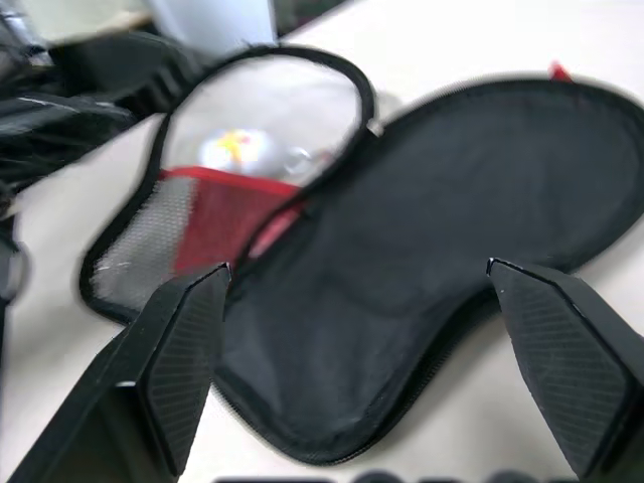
Which is further off, the spot at pixel (578,218) or the spot at pixel (417,180)?
the spot at pixel (417,180)

For the spot at pixel (178,186) and the spot at pixel (172,331), how much farther from the camera is the first, in cm?
25.1 centimetres

Along the viewing direction, how far away is the spot at pixel (301,295), in cm?
21.6 centimetres

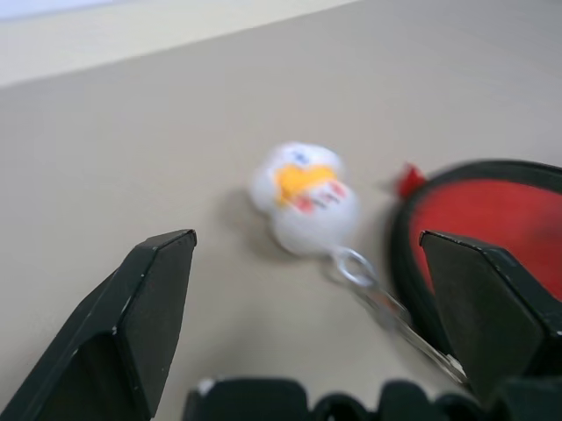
Which is further off, the spot at pixel (456,194) or the spot at pixel (310,196)?
the spot at pixel (456,194)

Along the viewing direction, how far away is the spot at pixel (361,324), in cm?
17.7 centimetres

